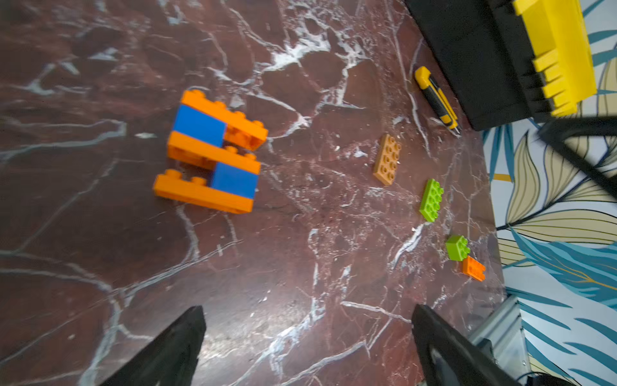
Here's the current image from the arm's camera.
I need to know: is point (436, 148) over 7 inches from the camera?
yes
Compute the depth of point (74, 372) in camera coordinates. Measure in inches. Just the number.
5.1
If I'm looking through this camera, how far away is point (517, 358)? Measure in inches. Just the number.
19.7
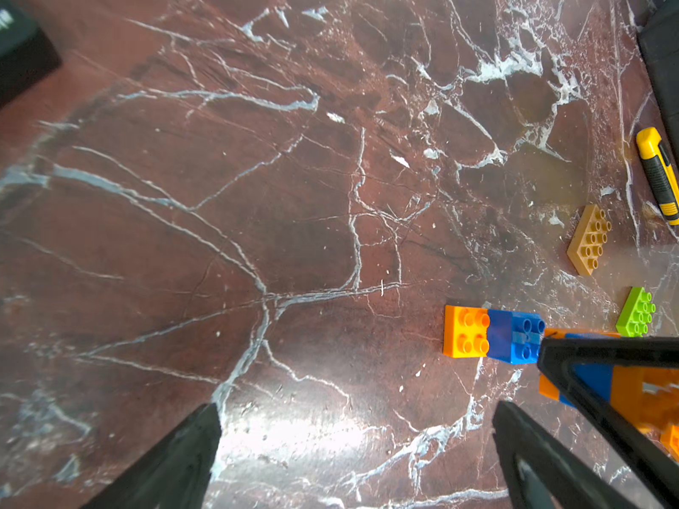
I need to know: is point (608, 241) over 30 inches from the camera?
no
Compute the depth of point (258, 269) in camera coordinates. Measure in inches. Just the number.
5.7
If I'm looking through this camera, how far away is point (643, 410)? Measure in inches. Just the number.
4.3
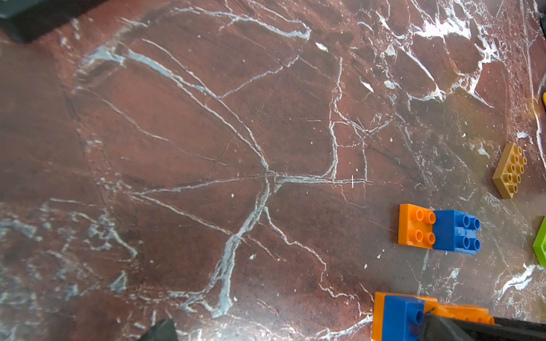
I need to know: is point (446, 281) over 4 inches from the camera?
yes
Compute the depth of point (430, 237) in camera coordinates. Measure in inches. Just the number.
8.1
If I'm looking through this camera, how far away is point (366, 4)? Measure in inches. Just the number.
9.0
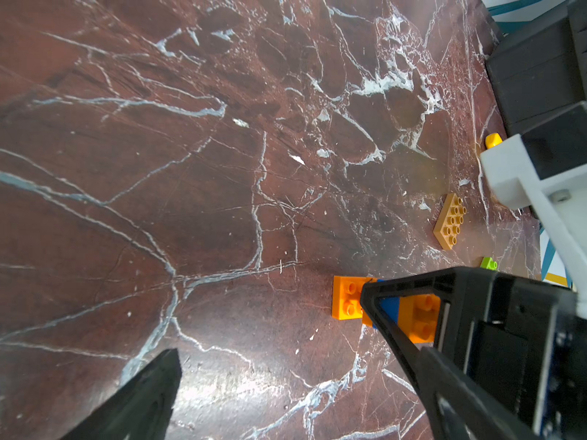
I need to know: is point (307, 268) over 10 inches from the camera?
no
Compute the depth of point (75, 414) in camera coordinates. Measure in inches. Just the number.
4.6
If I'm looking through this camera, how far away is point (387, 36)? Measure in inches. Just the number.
10.8
